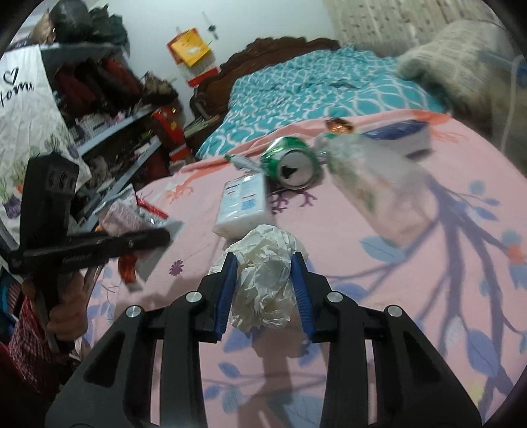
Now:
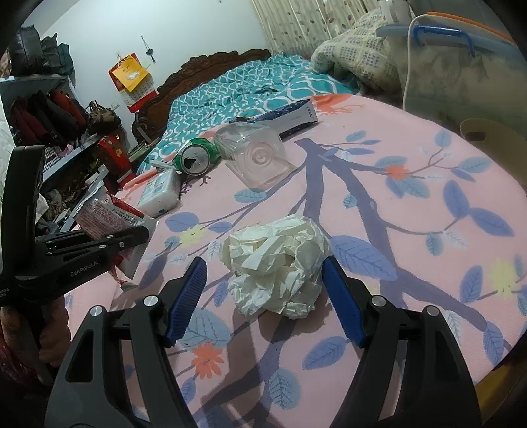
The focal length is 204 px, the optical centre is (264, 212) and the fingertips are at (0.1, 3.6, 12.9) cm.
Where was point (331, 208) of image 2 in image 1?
[471, 294]
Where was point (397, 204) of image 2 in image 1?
[513, 298]
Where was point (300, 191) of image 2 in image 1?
[441, 262]
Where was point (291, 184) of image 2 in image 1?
[430, 247]
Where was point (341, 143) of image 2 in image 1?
[466, 194]
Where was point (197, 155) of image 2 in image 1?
[299, 165]
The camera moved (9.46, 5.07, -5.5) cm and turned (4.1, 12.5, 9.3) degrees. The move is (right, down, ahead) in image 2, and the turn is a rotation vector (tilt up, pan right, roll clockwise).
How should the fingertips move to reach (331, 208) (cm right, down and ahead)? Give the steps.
Same point in image 1: (471, 294)
Lens distortion: too large to triangulate
Estimated depth ~ 17.3 cm
Right of the camera ~ 6.0 cm
Down from the camera ~ -0.3 cm
Offset = (right, down, depth) - fingertips = (6.0, -0.3, 17.3) - (0.1, 3.6, 12.9) = (5.9, -3.9, 4.4) cm
If I closed now, would that point be between the fingertips? no
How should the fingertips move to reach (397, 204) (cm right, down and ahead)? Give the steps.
Same point in image 1: (513, 298)
Lens distortion: too large to triangulate
Estimated depth ~ 14.6 cm
Right of the camera ~ 11.3 cm
Down from the camera ~ -0.6 cm
Offset = (right, down, depth) - fingertips = (11.3, -0.6, 14.6) - (0.1, 3.6, 12.9) = (11.2, -4.2, 1.7) cm
If I closed now, would that point be between the fingertips? no
